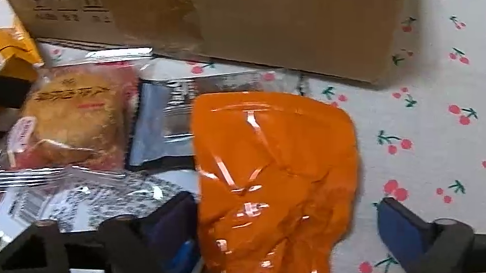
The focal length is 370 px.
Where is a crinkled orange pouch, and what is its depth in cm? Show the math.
Location: (276, 187)
Edge pixels: (198, 197), (356, 197)
Span in pixels = 356 − 198 = 158 px
Actual span ≈ 5.8 cm
Distance = focal length × actual span ÷ span in pixels = 370 × 5.8 ÷ 158 = 13.6 cm
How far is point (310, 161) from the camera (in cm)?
13.6
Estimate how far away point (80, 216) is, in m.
0.150
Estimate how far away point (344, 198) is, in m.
0.136
